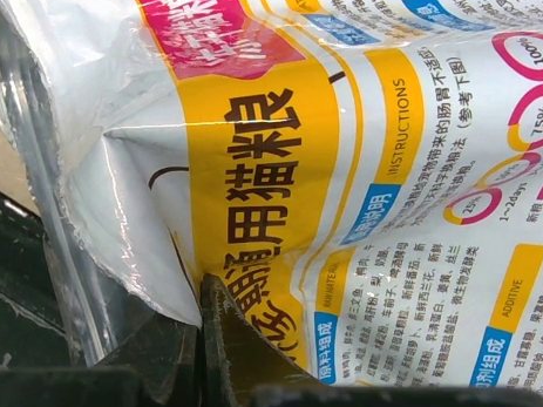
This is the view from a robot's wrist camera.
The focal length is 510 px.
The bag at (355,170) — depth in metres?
Maybe 0.121 m.

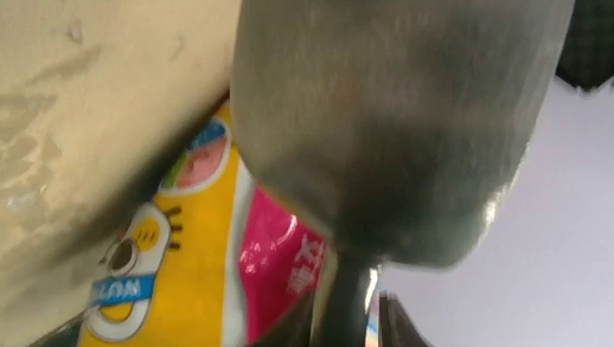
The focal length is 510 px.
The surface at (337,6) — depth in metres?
Maybe 0.087 m.

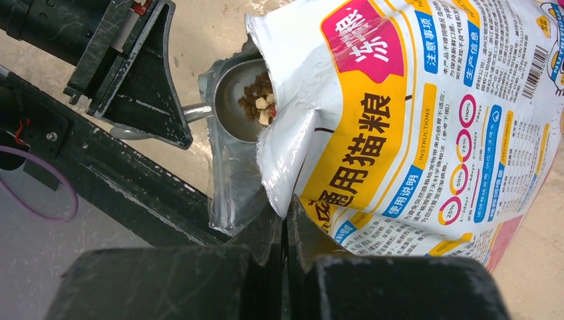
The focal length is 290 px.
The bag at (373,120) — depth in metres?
Maybe 0.148 m.

